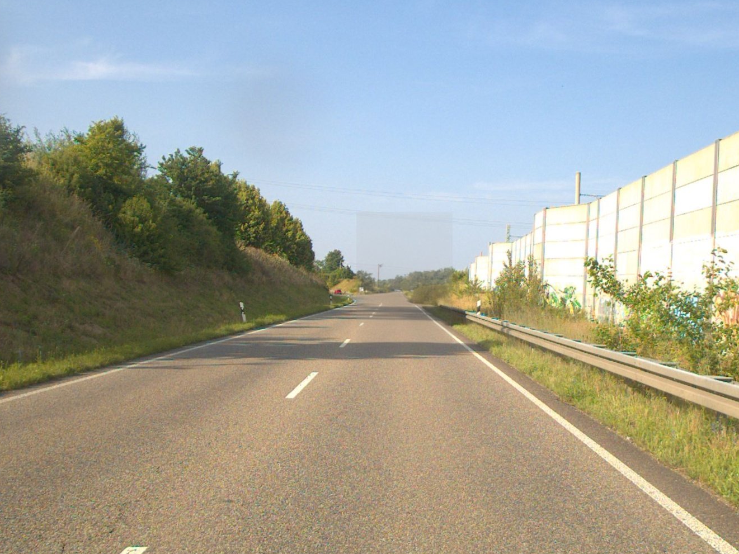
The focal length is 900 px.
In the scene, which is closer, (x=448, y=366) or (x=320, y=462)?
(x=320, y=462)

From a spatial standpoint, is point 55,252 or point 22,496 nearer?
point 22,496

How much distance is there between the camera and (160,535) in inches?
223

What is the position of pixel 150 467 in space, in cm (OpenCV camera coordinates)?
(-189, 157, 789)

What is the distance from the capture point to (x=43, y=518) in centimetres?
608

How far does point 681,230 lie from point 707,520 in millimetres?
28223

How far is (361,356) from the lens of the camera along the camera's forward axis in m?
21.6

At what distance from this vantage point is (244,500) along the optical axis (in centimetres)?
666

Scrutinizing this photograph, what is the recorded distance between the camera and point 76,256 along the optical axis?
33.3 m

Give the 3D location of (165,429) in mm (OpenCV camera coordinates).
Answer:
(-2234, 1593, 10031)

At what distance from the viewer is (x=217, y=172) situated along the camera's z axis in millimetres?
67934

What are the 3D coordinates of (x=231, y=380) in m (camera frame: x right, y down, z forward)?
(-2.34, 1.69, 15.55)

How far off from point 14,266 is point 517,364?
1537cm

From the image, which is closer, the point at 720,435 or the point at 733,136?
the point at 720,435

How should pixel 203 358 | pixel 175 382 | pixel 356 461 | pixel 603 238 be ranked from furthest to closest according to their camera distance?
pixel 603 238, pixel 203 358, pixel 175 382, pixel 356 461

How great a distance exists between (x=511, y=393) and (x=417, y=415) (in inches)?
113

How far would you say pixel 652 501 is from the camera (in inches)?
260

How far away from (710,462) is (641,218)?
32.7 m

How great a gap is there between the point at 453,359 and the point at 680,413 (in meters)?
10.7

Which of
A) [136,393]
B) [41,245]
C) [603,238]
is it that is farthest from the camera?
[603,238]

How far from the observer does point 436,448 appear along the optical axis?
8.89 m

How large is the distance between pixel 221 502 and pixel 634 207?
1433 inches

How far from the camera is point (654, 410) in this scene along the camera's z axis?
10493 millimetres
